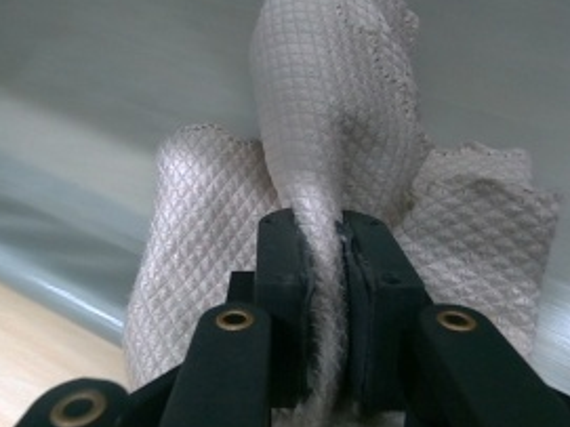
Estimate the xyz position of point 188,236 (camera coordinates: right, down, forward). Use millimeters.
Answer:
(-22, 5, 102)

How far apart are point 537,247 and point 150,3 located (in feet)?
0.56

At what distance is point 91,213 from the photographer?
0.14 metres

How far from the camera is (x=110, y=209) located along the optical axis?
0.14m

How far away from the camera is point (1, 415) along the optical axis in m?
0.11

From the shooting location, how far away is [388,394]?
0.07 metres

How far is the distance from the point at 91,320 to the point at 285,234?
0.204 feet

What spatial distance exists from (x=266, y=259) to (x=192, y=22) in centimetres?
13.5

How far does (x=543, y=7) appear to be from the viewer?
171mm

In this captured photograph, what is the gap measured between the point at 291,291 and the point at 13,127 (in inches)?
5.26

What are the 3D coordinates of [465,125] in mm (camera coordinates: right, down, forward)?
(57, -28, 146)

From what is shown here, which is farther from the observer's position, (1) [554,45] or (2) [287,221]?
(1) [554,45]

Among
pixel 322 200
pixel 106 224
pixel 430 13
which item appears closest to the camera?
pixel 322 200

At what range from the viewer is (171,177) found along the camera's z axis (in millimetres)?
117

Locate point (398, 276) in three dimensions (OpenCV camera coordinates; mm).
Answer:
(18, 10, 74)

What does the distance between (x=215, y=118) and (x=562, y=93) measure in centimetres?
11.3

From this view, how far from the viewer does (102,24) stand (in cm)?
18.4

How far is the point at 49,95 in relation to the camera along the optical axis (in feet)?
0.54

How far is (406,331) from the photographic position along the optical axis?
7.0 cm

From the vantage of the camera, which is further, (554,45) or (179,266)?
(554,45)

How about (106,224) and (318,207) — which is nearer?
(318,207)

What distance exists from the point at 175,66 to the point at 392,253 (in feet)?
0.40

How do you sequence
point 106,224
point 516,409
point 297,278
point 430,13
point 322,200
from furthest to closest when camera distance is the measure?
point 430,13
point 106,224
point 322,200
point 297,278
point 516,409
